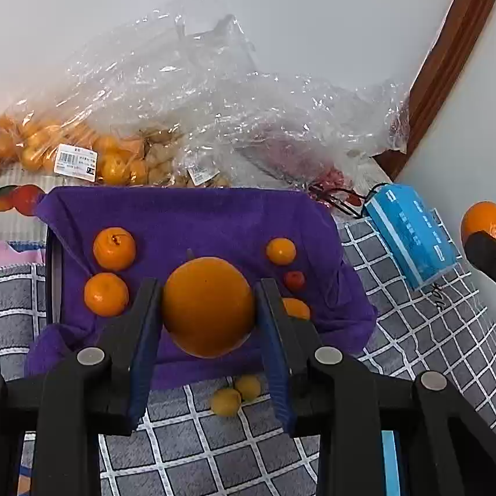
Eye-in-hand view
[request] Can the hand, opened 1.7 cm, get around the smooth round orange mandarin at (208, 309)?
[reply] Nope
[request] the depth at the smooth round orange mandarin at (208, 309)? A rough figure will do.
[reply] About 10 cm
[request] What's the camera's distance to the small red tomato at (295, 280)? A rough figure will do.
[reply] About 38 cm
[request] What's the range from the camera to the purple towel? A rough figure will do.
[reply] About 43 cm
